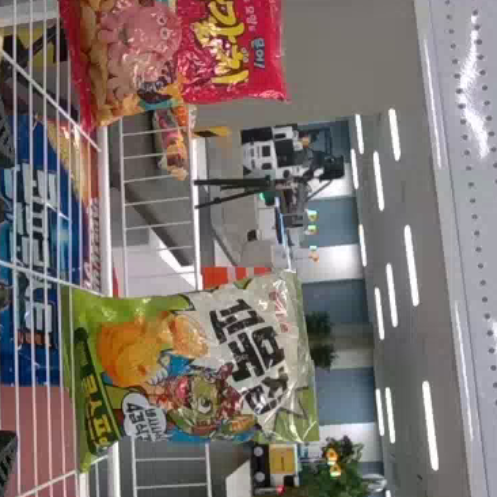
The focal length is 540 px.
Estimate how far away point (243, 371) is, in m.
0.478
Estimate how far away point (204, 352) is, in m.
0.475
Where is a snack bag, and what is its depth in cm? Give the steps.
Location: (198, 367)
Edges: (65, 380), (306, 351)
Size in the image = √((306 − 65)² + (380 − 351)²) = 243 px
Actual size ≈ 22.2 cm
Depth = focal length × actual size ÷ size in the image = 540 × 22.2 ÷ 243 = 49.3 cm
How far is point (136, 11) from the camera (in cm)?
50.7
